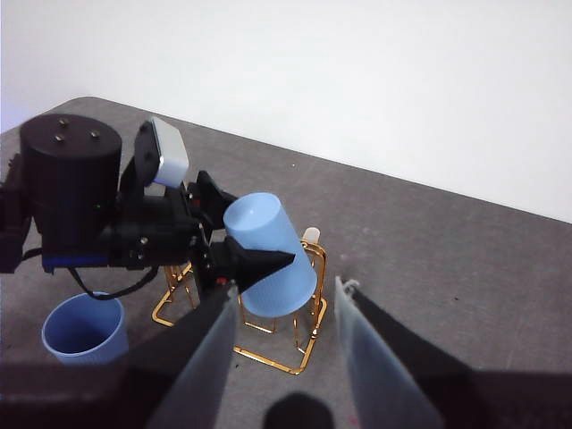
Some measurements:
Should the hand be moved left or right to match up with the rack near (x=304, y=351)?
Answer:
My answer: right.
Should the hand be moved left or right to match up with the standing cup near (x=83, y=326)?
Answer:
My answer: left.
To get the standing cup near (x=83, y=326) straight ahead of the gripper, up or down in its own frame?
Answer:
Go down.
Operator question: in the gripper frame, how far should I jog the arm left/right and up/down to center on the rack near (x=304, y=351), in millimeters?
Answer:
The in-plane displacement from the gripper axis to the rack near (x=304, y=351) amounts to 16 millimeters to the right and 297 millimeters down.
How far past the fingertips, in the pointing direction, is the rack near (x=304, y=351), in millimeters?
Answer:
Around 322 millimeters to go.
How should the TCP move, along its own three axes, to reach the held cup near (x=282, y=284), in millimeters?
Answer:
The gripper should go 9 millimeters to the left, 131 millimeters down and 220 millimeters forward.
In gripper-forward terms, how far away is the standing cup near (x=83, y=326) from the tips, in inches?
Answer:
It's 11.4 inches.
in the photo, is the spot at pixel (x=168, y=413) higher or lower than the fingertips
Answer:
The spot at pixel (x=168, y=413) is lower in the photo.
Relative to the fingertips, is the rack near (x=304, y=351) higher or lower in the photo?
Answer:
In the photo, the rack near (x=304, y=351) appears lower than the fingertips.
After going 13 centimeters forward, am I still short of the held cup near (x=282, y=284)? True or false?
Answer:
true
